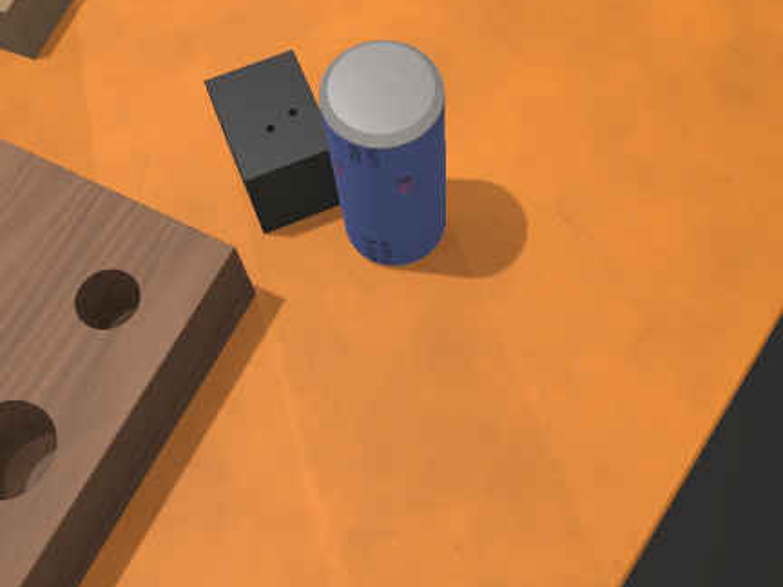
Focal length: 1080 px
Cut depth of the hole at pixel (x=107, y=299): 5 cm
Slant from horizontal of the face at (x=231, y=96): 0°
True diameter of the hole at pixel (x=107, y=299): 3 cm
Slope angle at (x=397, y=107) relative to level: 0°
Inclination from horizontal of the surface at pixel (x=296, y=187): 90°
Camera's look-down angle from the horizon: 69°
